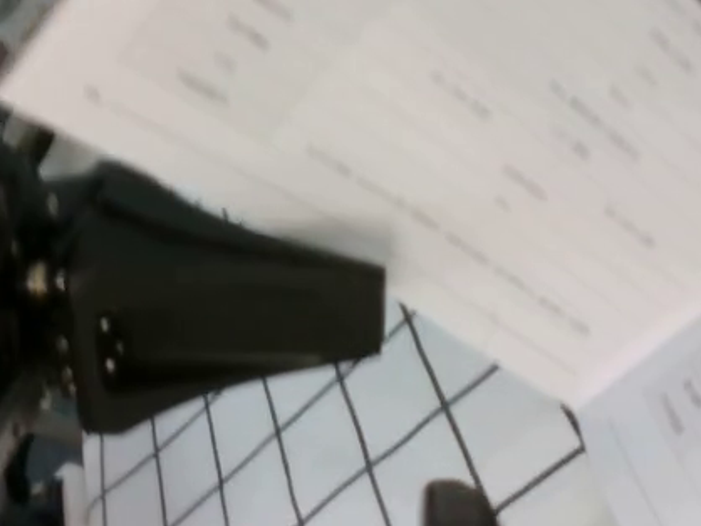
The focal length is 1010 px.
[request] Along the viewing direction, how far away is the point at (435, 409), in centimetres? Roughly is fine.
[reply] 38 cm
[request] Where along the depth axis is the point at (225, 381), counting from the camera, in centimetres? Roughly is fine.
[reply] 25 cm
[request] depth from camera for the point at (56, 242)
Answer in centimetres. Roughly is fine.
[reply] 24 cm
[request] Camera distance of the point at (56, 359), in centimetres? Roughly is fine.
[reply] 24 cm
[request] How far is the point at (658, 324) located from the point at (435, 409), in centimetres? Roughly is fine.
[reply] 11 cm
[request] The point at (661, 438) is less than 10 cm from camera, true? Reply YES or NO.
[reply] NO
